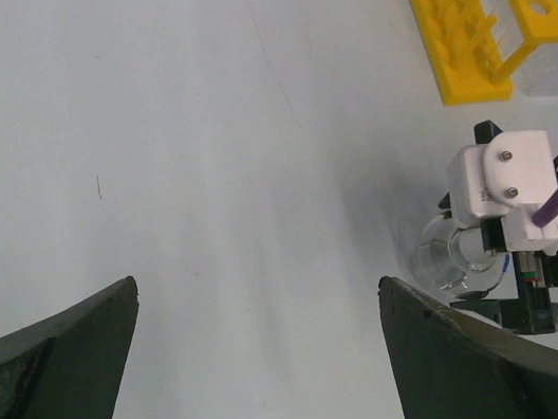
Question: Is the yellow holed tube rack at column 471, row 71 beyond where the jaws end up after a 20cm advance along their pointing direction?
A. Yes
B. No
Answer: A

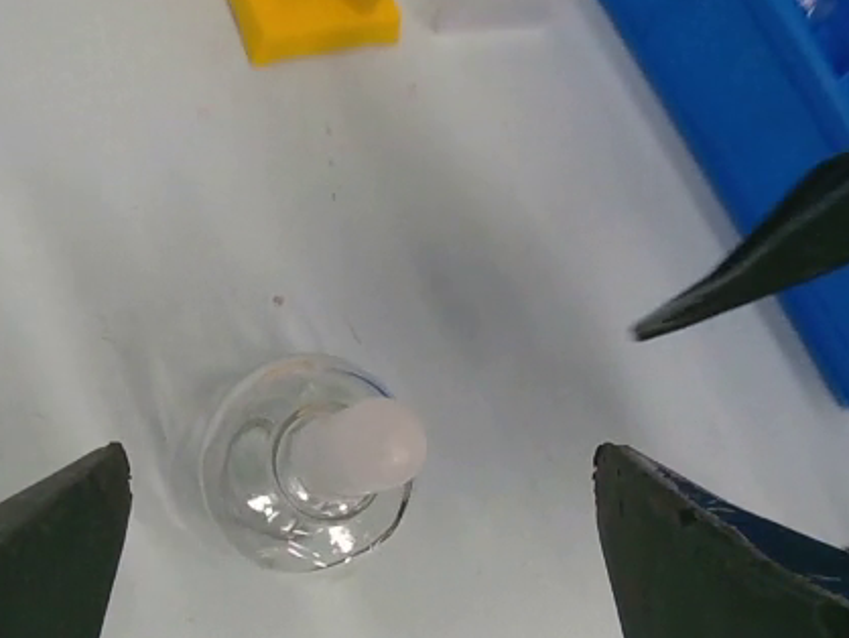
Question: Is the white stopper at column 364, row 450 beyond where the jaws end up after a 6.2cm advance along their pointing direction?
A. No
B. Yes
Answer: A

